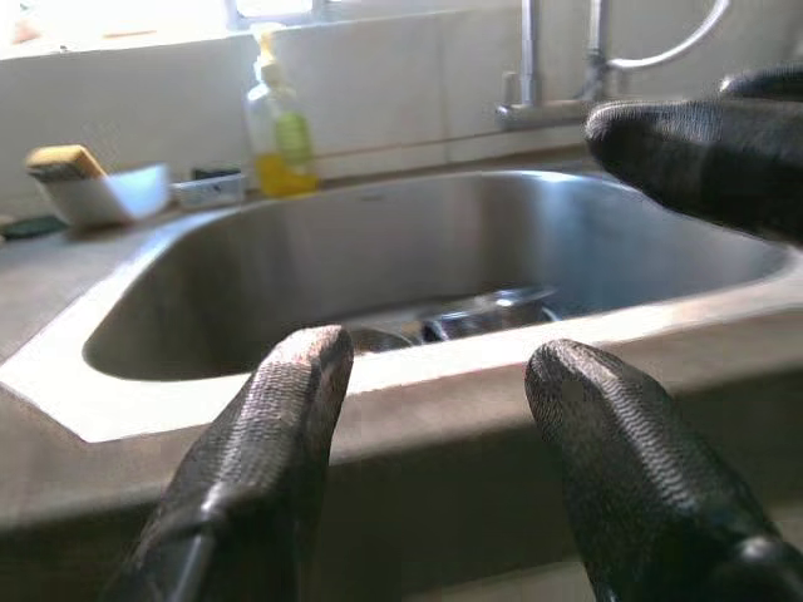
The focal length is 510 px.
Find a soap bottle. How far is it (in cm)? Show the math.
Location: (274, 118)
Edge pixels: (260, 34), (290, 195)
Size in pixels = √((290 - 260)² + (195 - 34)²) = 164 px
Actual size ≈ 18.5 cm
Distance from the camera = focal length × actual size / size in pixels = 510 × 18.5 / 164 = 57.5 cm
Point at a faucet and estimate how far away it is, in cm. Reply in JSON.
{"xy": [522, 112], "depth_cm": 59.7}
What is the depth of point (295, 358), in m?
0.08
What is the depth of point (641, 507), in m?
0.06
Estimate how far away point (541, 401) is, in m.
0.10
